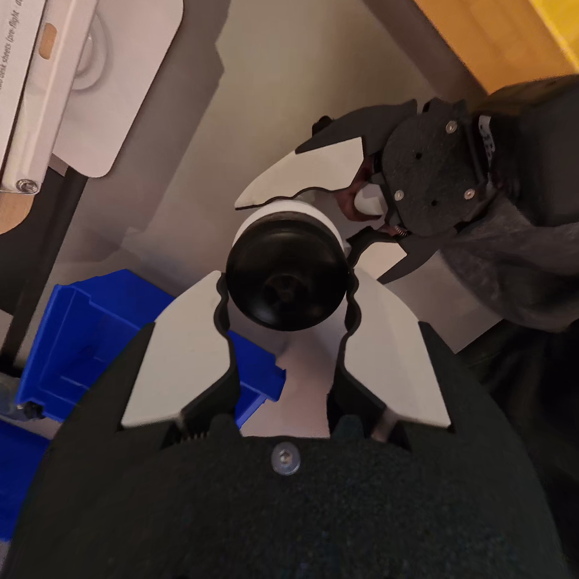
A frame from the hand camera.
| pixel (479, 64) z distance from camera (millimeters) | 236 |
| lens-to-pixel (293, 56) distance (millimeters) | 254 |
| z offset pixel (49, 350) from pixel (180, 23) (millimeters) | 67 |
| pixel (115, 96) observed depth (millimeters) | 268 |
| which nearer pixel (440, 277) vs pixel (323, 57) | pixel (323, 57) |
